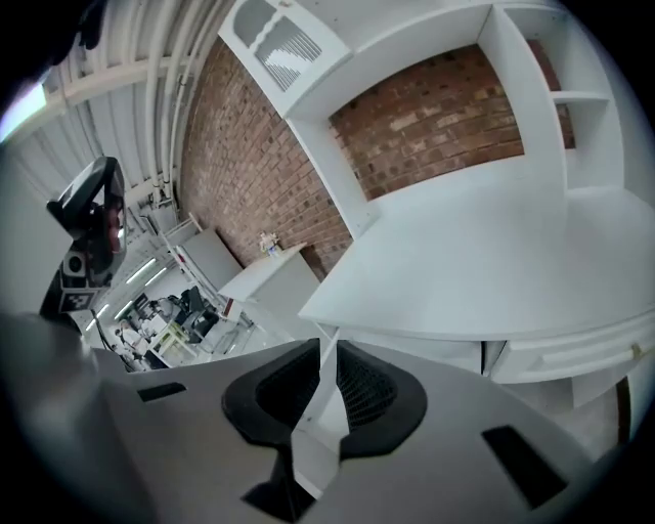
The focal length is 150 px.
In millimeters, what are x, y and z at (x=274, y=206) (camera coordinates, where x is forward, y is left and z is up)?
(1117, 413, 450)

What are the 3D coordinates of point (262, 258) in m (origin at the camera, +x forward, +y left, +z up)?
(1.718, 0.765, 0.070)

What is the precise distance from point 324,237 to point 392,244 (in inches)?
27.05

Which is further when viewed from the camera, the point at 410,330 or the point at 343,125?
the point at 343,125

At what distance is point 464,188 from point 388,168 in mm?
330

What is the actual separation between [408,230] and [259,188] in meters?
1.11

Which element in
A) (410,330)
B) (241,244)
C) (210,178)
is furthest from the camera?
(241,244)

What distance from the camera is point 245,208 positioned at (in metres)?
1.31

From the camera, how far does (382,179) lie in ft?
2.14

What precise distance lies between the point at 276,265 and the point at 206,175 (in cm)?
142.8

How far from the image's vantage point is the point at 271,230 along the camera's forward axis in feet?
4.37

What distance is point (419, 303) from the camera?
244mm

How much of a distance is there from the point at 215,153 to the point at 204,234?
3.697ft

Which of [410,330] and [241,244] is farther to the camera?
[241,244]

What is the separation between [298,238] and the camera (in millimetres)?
1224

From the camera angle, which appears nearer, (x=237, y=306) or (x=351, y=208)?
(x=351, y=208)

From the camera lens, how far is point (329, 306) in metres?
0.35

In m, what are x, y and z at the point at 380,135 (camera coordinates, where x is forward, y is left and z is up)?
(0.528, -0.221, 0.549)

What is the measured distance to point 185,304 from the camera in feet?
5.79

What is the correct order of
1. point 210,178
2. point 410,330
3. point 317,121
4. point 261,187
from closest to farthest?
point 410,330 → point 317,121 → point 261,187 → point 210,178

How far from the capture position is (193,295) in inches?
72.30

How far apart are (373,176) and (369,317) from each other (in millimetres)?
661

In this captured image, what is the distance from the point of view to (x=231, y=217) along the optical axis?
1546mm
